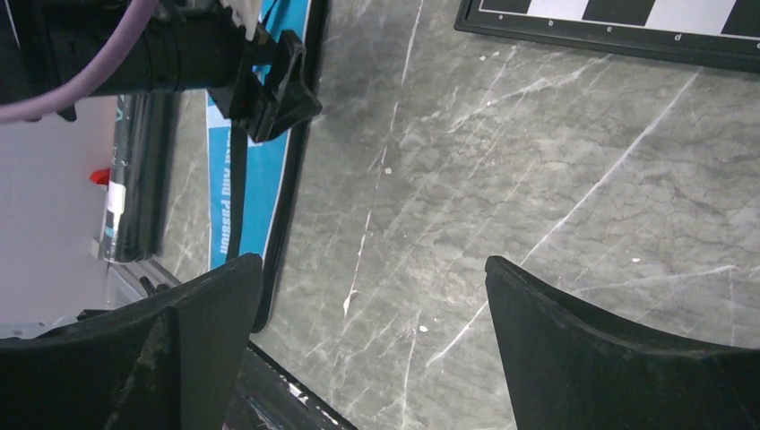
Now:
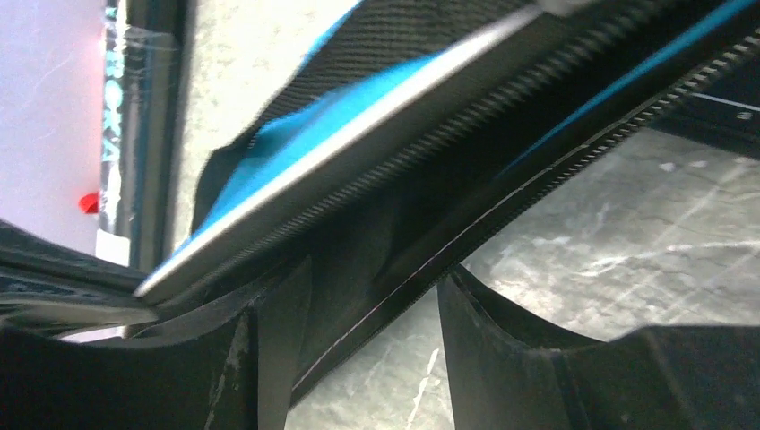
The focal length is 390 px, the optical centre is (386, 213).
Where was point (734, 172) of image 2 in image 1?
[511, 54]
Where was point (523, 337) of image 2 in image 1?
on the gripper
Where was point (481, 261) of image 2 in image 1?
[393, 141]
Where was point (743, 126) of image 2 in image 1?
[501, 22]
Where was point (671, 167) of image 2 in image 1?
[484, 57]
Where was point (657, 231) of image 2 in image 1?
[481, 95]
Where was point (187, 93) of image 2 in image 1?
hidden
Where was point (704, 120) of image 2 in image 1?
[486, 22]
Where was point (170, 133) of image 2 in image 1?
[173, 106]
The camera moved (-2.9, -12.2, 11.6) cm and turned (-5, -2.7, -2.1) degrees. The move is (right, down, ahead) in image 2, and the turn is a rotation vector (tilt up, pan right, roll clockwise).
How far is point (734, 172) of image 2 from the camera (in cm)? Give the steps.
Match in image 1: (511, 54)
Lens distortion: small
Corrected for the turn = (511, 54) rotated by (5, 2.7, 2.1) degrees = (544, 15)
Shift in x = 544 - 734 = -190 px
Pixels from centre = 544 - 386 = 158 px
Depth = (focal length · move right - pixels from centre · move ahead) / shift = (390 · (-2.9) - 158 · 11.6) / (-190) = (-1131 - 1832.8) / (-190) = -2963.8 / (-190) = 15.6 cm
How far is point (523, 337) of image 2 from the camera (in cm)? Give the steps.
Match in image 1: it moves with the camera, so can't triangulate
Depth ≈ 7.1 cm
